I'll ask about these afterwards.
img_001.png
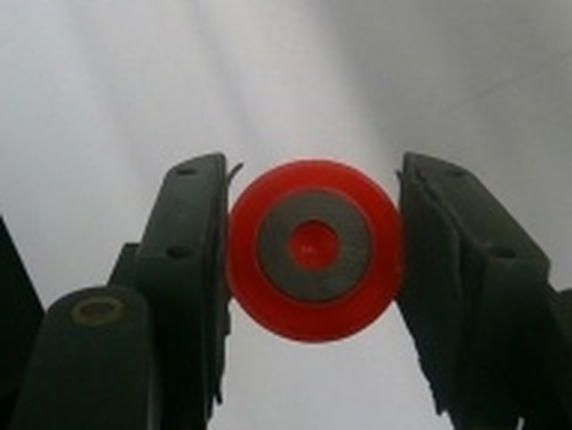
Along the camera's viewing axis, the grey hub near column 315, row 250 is 9.6 cm out.
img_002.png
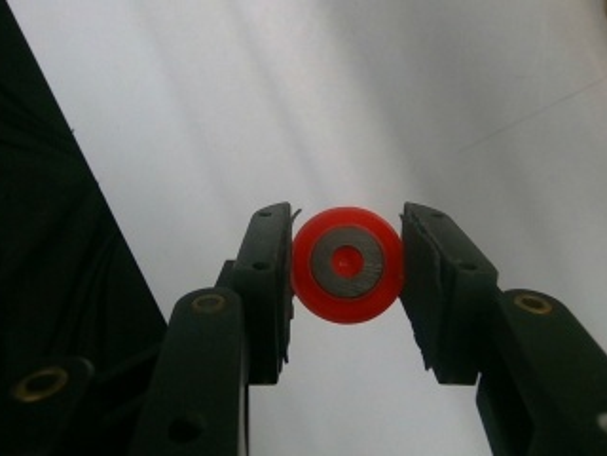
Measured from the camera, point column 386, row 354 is 25.4 cm away.
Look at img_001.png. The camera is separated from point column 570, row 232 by 30.4 cm.
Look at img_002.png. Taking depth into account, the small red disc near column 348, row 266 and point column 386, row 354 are 17.9 cm apart.
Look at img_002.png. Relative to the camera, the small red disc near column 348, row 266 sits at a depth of 9.5 cm.
